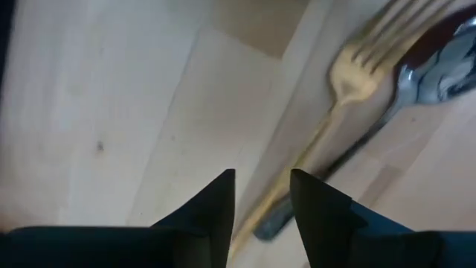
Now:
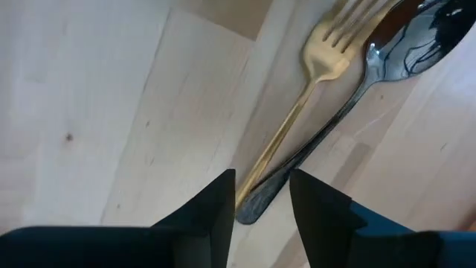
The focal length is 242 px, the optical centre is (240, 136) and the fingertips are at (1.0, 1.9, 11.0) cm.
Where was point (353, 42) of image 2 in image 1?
[382, 65]
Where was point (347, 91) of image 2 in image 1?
[376, 112]
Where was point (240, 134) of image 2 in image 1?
[263, 150]
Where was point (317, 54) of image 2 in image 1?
[345, 75]
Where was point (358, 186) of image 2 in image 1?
[385, 207]
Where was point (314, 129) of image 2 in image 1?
[340, 149]
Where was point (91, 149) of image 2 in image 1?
[118, 159]
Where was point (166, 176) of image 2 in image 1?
[188, 188]
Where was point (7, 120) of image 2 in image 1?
[46, 129]
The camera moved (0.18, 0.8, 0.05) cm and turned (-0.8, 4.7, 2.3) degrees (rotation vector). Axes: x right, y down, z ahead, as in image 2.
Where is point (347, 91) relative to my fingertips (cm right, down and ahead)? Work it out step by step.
Match in image 1: (376, 112)
Lens distortion: small
With the camera's turn undone = (376, 112) rotated by (0.8, -4.7, -2.3) degrees = (350, 105)
Parallax in y = 105 - 91 = 14 px
Pixels from centre = 105 - 136 = -31 px
Depth = (focal length * move down - pixels from centre * move ahead) / parallax = (242 * 0.8 - (-31) * 0.05) / 14 = (193.6 - (-1.55)) / 14 = 195.15 / 14 = 13.9 cm
Right of the camera = (x - centre x) * depth / focal length = (347 - 240) * 13.9 / 242 = 6.1 cm
Down from the camera = (y - centre y) * depth / focal length = (91 - 136) * 13.9 / 242 = -2.6 cm
From the fingertips = (right, down, depth) - fingertips = (6.1, -2.6, 13.9) - (1.0, 1.9, 11.0) = (5.1, -4.5, 2.9) cm
Between the fingers? no
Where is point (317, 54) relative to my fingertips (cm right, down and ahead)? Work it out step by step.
Match in image 1: (345, 75)
Lens distortion: small
With the camera's turn undone = (345, 75) rotated by (0.8, -4.7, -2.3) degrees = (320, 70)
Parallax in y = 70 - 54 = 16 px
Pixels from centre = 70 - 136 = -66 px
Depth = (focal length * move down - pixels from centre * move ahead) / parallax = (242 * 0.8 - (-66) * 0.05) / 16 = (193.6 - (-3.3)) / 16 = 196.9 / 16 = 12.3 cm
Right of the camera = (x - centre x) * depth / focal length = (317 - 240) * 12.3 / 242 = 3.9 cm
Down from the camera = (y - centre y) * depth / focal length = (54 - 136) * 12.3 / 242 = -4.2 cm
From the fingertips = (right, down, depth) - fingertips = (3.9, -4.2, 12.3) - (1.0, 1.9, 11.0) = (2.9, -6.1, 1.3) cm
Between the fingers? no
